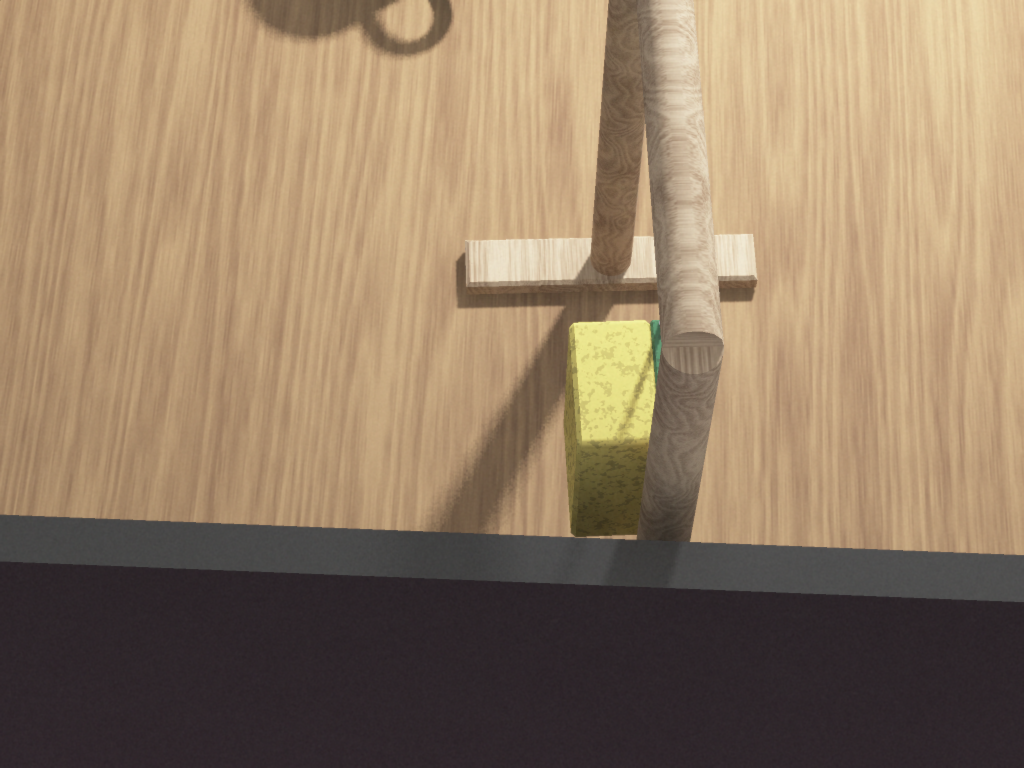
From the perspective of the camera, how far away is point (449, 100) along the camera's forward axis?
135.9cm

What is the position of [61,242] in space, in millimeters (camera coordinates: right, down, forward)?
(-251, -79, 1310)

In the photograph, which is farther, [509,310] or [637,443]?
[509,310]

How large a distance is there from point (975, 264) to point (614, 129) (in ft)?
0.844

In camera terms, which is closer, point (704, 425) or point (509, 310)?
point (704, 425)

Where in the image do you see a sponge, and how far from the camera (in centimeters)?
[609, 422], 95.8 centimeters

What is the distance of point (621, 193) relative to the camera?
3.993ft

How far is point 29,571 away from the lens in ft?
3.010

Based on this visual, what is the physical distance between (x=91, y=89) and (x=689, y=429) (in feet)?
1.950

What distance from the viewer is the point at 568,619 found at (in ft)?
3.076

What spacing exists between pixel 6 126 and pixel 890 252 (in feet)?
1.668

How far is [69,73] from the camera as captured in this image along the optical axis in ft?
4.482

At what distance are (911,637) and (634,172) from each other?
1.154 feet

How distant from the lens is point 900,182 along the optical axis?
4.377 ft

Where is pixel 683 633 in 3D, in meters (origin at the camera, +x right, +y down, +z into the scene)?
(0.069, 0.100, 0.946)

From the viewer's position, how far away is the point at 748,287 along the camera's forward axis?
1297 millimetres

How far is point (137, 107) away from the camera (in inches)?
53.34

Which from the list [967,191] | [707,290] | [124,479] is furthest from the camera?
[967,191]
